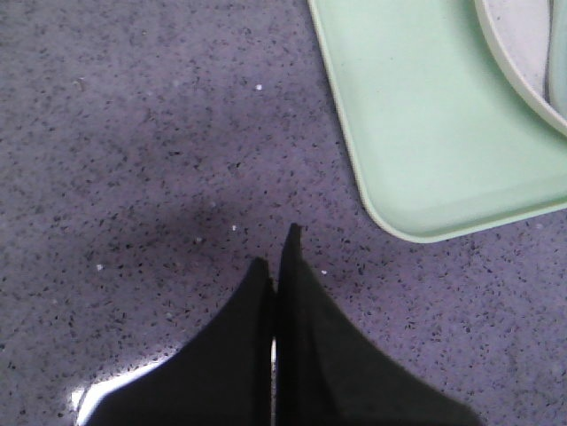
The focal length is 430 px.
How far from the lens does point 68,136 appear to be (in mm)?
233

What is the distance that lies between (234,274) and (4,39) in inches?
6.97

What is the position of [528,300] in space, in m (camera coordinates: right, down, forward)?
(0.141, 0.062, 0.254)

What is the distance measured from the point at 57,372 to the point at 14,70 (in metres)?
0.158

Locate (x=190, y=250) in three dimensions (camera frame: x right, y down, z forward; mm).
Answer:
(-50, 31, 232)

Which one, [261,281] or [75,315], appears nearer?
[261,281]

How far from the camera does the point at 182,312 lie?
227 millimetres

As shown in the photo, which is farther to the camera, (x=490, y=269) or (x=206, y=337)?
(x=490, y=269)

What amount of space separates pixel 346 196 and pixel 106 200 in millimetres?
131

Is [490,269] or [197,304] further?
[490,269]

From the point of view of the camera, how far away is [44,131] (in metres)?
0.232

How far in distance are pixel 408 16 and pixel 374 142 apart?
83mm

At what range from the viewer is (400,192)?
9.85 inches

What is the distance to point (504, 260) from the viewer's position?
25.6 cm

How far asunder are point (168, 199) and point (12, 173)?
79 mm

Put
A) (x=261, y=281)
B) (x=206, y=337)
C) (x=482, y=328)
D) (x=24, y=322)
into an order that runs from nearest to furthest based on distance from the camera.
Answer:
(x=206, y=337), (x=261, y=281), (x=24, y=322), (x=482, y=328)

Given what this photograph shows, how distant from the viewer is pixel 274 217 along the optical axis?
0.242 meters

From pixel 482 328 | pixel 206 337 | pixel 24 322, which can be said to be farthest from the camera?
pixel 482 328

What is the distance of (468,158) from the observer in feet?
0.851

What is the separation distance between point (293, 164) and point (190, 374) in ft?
0.618

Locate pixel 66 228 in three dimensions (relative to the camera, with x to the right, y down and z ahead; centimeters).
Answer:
(-11.3, 1.8, 22.6)

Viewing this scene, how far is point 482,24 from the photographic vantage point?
0.798ft

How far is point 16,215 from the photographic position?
0.733 ft
